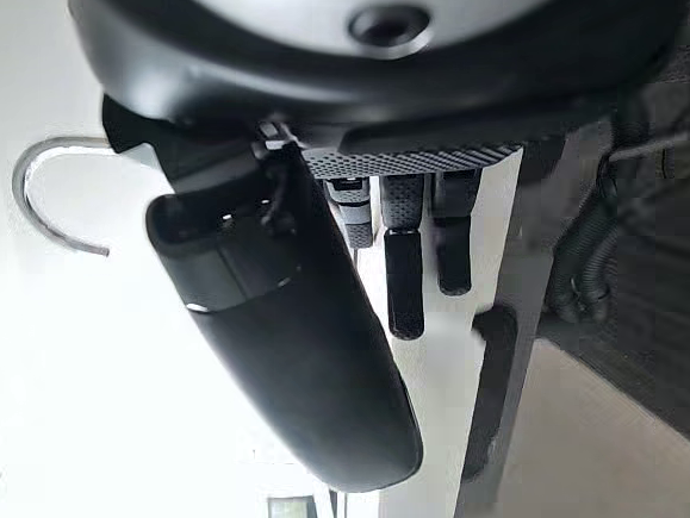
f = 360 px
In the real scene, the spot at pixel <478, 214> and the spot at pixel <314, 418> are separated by 4.8 in, point to point.
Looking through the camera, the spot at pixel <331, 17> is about 1.8 in away.
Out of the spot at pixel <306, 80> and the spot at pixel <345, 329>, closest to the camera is the spot at pixel <306, 80>.
